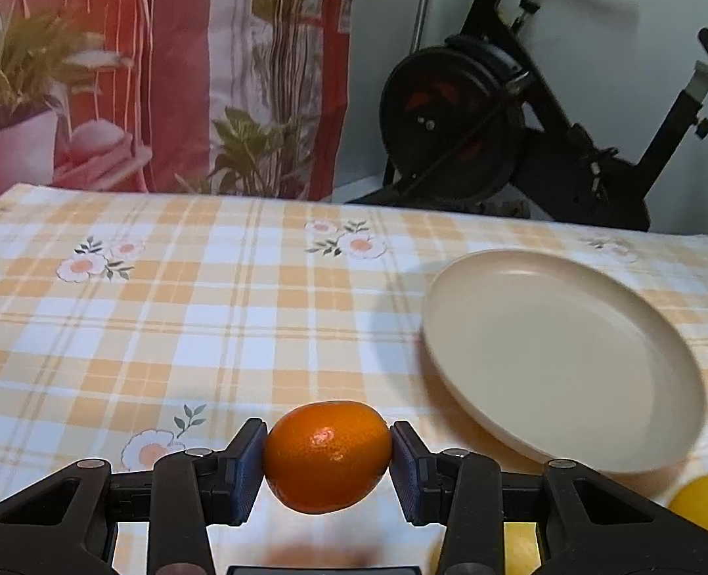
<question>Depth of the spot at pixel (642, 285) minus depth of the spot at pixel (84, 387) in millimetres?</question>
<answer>162 mm.</answer>
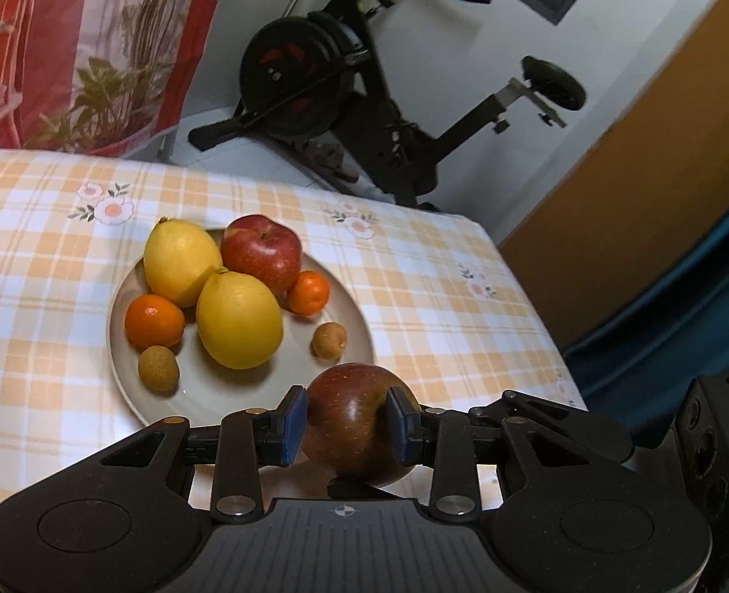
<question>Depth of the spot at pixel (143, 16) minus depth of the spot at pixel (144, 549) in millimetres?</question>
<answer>426 mm.</answer>
